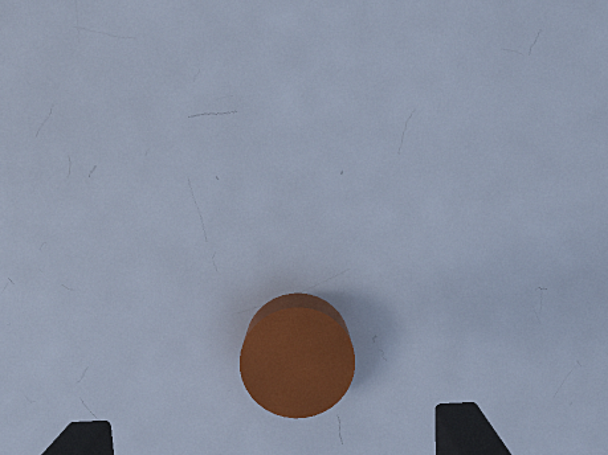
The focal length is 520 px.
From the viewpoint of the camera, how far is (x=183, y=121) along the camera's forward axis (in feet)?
0.716

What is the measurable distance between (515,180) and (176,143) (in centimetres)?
14.6

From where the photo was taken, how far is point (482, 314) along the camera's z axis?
23.0 centimetres

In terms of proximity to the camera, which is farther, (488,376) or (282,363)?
(488,376)

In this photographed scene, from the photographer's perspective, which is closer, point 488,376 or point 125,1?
point 125,1

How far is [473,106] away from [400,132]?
0.107 ft

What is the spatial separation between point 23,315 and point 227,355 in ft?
0.294

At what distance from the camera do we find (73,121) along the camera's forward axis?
21.8cm

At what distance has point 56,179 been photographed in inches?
8.68

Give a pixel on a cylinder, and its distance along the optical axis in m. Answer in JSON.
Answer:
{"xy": [297, 356], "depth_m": 0.207}

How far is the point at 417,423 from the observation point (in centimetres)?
23.6

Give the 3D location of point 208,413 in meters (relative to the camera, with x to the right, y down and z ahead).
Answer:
(-0.043, 0.084, 0.234)

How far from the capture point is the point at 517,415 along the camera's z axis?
23.6cm

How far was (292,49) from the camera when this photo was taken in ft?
0.705

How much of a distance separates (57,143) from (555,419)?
0.251 m

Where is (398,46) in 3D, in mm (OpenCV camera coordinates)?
(39, -75, 215)

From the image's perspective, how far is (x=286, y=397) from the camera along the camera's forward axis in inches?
8.25
